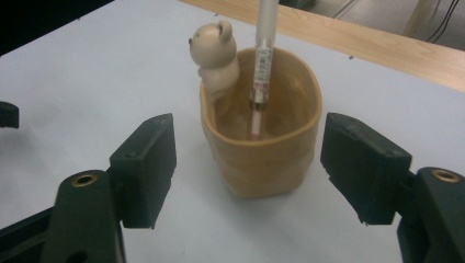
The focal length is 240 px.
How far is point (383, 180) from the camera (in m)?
0.073
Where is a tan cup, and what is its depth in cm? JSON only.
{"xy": [263, 166], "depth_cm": 12.7}
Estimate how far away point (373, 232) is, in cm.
15.1
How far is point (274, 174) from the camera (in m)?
0.137
